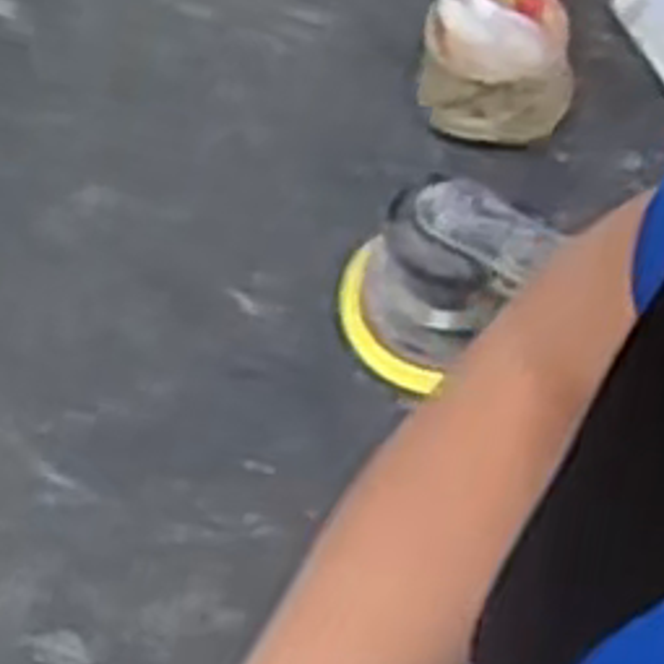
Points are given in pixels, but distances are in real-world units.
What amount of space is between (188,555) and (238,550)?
0.027 meters

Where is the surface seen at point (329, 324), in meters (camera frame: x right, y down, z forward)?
(-0.002, -0.004, 0.930)

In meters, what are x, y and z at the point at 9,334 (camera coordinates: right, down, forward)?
(-0.184, 0.001, 0.935)

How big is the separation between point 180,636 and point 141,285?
217 mm

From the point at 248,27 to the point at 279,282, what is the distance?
198mm

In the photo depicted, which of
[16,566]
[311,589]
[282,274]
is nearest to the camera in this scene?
[311,589]

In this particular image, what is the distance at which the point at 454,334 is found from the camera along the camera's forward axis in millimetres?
906

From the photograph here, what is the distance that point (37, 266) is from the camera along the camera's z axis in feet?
3.160

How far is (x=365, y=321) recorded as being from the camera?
35.85 inches

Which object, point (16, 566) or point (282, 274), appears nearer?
point (16, 566)

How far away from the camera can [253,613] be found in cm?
84.6

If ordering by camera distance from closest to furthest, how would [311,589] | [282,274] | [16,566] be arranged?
1. [311,589]
2. [16,566]
3. [282,274]

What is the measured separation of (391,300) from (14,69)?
30.9cm

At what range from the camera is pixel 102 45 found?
1053 millimetres

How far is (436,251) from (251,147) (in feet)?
0.641

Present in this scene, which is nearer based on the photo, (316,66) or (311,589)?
(311,589)

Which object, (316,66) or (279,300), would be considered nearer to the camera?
(279,300)

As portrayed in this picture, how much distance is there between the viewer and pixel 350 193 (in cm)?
97.9

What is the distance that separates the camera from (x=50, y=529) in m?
0.873

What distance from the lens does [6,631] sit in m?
0.843

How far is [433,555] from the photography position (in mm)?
475

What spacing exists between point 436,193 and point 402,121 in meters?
0.142

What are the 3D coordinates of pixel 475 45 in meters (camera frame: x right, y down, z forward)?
(0.085, -0.170, 0.986)
